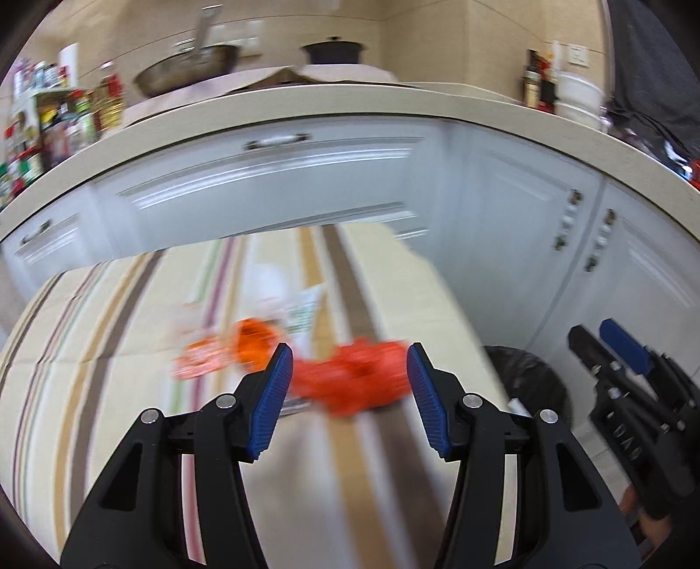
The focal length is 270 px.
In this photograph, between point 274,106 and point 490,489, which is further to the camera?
point 274,106

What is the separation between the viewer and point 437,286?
297 mm

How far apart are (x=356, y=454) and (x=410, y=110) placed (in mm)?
601

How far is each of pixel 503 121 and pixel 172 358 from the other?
25.22 inches

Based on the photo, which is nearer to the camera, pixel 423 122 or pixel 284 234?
pixel 284 234

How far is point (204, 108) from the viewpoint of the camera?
1.109 feet

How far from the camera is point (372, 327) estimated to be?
247mm

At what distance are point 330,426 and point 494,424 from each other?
0.444 feet

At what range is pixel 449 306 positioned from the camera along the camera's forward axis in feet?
0.884

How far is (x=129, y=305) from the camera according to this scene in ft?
0.870

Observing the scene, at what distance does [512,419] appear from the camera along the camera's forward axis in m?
0.071

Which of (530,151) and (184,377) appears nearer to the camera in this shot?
(184,377)

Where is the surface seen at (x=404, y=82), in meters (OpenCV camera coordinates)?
(0.200, -0.746, 0.786)

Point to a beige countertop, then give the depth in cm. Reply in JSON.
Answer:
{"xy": [306, 105], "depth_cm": 41.1}

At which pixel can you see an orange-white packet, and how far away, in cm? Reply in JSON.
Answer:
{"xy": [196, 366], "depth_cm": 20.0}

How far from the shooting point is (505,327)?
58.9 cm

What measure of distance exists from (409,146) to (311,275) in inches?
17.34

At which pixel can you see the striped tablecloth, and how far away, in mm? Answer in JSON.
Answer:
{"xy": [131, 394], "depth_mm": 173}

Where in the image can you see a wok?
[187,70]

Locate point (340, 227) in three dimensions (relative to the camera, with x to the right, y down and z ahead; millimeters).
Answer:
(-16, -84, 404)

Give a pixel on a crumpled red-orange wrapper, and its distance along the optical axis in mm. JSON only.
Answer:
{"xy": [350, 377], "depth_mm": 161}

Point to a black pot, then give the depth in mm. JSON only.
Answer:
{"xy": [334, 50], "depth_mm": 550}

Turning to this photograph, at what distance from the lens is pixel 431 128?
1.811 feet
